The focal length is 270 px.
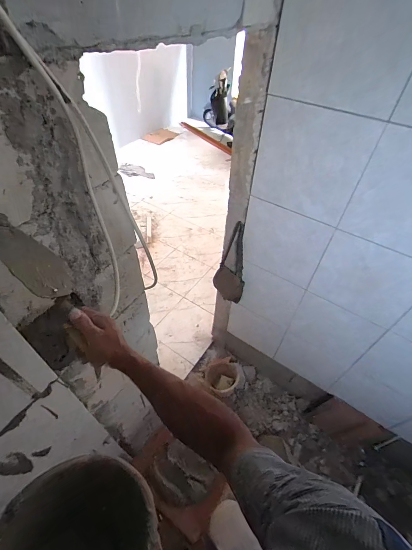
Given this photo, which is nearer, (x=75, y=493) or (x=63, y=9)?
(x=63, y=9)

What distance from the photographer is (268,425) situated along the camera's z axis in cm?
220.9

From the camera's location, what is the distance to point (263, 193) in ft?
4.053

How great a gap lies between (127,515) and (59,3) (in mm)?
812

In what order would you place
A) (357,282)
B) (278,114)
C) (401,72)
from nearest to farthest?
1. (401,72)
2. (278,114)
3. (357,282)

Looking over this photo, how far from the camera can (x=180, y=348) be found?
8.032 ft

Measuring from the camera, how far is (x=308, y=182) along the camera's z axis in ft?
3.572

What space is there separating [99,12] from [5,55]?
15.8cm

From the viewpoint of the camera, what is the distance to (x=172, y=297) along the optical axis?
8.950 ft

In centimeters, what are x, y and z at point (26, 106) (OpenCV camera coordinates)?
(-24.9, -23.3, 37.9)

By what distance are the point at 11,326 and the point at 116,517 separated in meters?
0.397

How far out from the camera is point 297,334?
1724 mm

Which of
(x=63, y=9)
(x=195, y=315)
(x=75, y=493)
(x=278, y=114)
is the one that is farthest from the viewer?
(x=195, y=315)

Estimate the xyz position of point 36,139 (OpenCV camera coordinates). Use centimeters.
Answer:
(-25.2, -20.1, 40.8)

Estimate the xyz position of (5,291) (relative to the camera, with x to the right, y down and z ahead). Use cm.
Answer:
(-35.1, 2.9, 47.9)

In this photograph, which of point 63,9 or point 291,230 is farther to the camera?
point 291,230

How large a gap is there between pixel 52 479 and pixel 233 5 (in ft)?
3.427

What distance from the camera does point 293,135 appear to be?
3.302 ft

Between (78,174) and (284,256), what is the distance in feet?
3.643

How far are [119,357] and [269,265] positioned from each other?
3.747 ft

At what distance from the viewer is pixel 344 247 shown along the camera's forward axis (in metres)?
1.176

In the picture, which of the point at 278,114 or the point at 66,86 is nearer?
the point at 66,86

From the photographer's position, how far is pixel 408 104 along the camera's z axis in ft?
2.237
